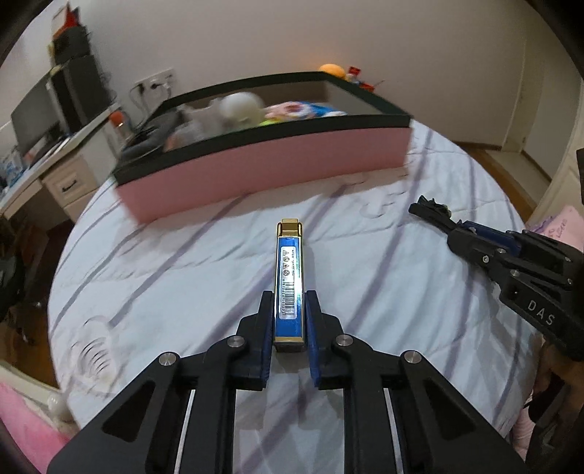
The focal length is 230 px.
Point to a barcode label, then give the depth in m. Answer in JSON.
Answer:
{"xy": [289, 281], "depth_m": 0.114}

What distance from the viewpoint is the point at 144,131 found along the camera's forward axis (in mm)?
161

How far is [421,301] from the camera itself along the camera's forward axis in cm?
11.9

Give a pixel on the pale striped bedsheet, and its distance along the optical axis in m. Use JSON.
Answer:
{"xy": [182, 262], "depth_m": 0.149}

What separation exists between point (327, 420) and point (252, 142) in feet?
0.61

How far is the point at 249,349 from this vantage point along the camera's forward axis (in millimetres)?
74

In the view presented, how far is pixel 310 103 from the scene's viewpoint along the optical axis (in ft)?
1.09

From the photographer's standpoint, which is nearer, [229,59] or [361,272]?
[361,272]

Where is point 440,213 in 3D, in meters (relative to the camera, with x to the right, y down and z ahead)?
(0.123, -0.021, 0.149)

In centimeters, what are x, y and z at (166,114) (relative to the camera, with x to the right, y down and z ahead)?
(-14.4, -15.0, 21.1)

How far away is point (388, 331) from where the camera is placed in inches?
4.35

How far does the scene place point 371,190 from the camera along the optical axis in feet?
0.61

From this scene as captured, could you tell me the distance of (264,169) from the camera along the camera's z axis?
179mm

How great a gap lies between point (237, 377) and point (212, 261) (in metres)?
0.10

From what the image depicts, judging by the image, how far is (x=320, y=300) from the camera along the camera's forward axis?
0.13m

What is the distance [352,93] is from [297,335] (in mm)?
301

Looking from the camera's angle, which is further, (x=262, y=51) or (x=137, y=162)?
(x=262, y=51)

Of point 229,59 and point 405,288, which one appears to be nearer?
point 405,288

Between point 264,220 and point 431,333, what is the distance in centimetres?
14.0
